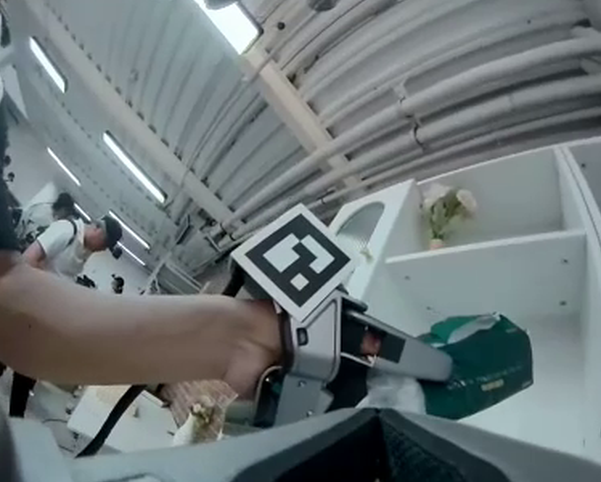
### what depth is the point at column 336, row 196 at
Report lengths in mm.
1818 millimetres

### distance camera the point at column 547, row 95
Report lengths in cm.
62.1 centimetres

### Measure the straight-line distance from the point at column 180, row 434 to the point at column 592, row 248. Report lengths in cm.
174.2 centimetres

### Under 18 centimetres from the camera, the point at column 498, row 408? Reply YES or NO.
NO

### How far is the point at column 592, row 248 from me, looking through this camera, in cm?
18.1 centimetres

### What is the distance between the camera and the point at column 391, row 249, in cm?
53.6 centimetres

